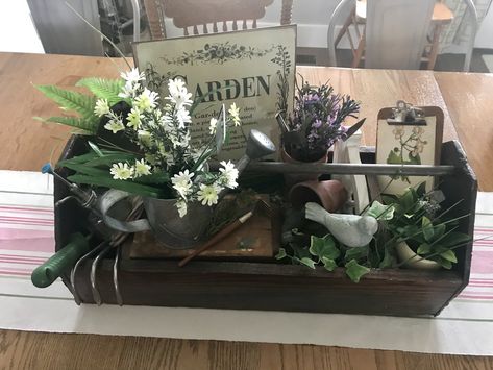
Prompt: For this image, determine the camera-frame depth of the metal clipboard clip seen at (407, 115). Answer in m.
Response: 1.356 m

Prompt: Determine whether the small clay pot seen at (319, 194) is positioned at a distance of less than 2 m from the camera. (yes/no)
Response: Yes

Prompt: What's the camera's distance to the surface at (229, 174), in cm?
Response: 112.9 cm

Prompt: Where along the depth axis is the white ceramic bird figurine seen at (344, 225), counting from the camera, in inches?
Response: 47.9 in

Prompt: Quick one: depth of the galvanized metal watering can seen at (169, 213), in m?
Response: 1.206 m

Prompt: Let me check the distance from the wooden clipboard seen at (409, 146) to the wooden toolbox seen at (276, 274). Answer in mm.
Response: 349 mm

